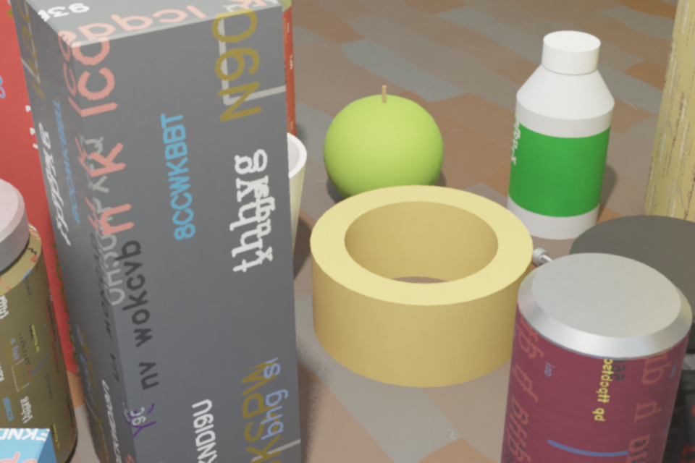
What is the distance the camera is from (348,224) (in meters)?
0.512

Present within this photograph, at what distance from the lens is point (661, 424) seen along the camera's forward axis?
12.45 inches

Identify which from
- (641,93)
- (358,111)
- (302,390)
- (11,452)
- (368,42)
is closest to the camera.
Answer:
(11,452)

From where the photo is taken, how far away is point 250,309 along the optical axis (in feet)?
1.177

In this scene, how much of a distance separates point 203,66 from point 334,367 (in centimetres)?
22.3

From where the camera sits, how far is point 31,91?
1.132 ft

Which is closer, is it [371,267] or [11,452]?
[11,452]

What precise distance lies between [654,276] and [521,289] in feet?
0.138

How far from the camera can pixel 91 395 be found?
41.0 centimetres

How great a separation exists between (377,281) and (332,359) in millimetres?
53

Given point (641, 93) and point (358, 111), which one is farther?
point (641, 93)

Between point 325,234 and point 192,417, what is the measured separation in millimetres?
158

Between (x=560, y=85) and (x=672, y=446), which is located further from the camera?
(x=560, y=85)

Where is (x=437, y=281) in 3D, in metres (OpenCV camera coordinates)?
(0.049, 0.027, 0.553)

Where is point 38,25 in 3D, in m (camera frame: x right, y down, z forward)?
(-0.094, -0.063, 0.309)

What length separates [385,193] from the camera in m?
0.539

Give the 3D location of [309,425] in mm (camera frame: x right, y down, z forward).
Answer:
(-17, 88, 457)

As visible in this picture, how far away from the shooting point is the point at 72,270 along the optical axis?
1.213 feet

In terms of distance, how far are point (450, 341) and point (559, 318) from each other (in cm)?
16.6

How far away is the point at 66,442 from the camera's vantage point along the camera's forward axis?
43.1 cm

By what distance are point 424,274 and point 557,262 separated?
230mm

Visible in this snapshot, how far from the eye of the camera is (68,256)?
0.370 meters

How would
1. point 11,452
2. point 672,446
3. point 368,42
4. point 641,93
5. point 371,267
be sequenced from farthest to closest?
point 368,42
point 641,93
point 371,267
point 672,446
point 11,452
